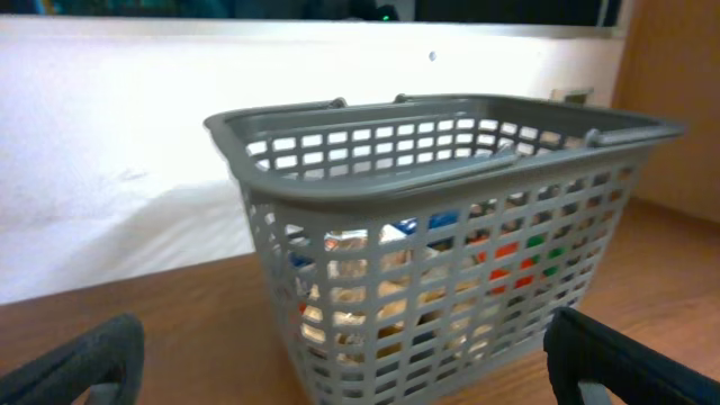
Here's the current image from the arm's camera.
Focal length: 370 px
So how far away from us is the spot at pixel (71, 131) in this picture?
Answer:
Approximately 491 millimetres.
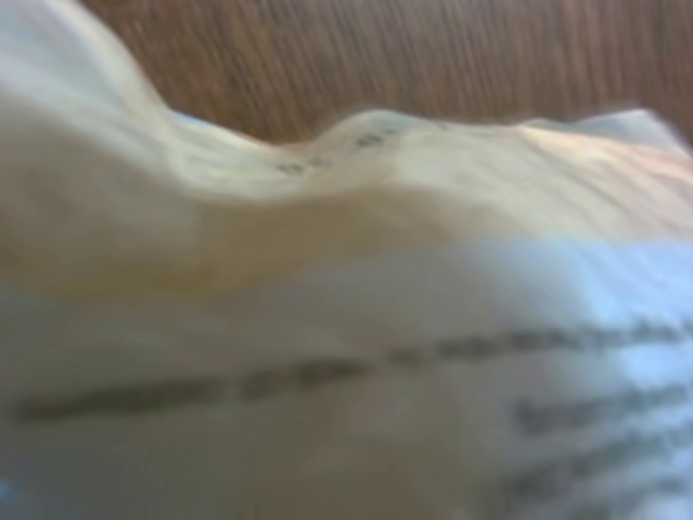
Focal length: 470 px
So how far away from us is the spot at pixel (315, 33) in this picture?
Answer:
Approximately 84 millimetres.
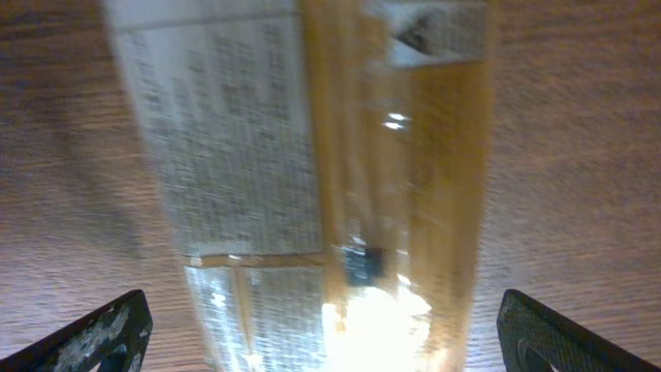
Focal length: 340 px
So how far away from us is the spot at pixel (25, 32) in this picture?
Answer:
Approximately 85 millimetres.
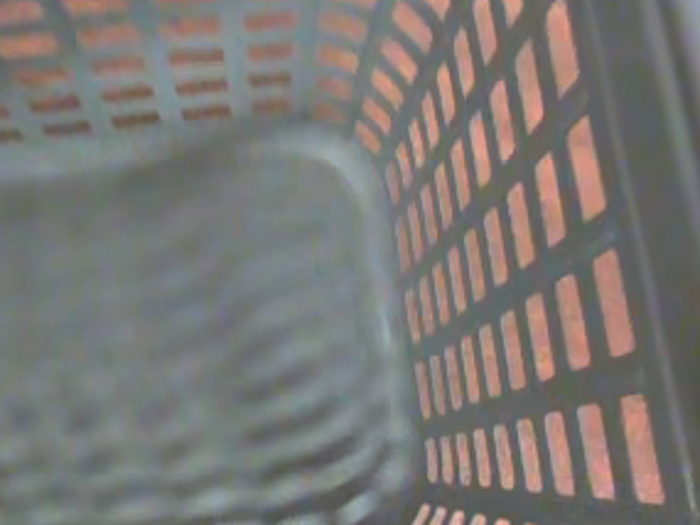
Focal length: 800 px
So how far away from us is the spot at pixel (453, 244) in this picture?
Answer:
Approximately 329 millimetres.
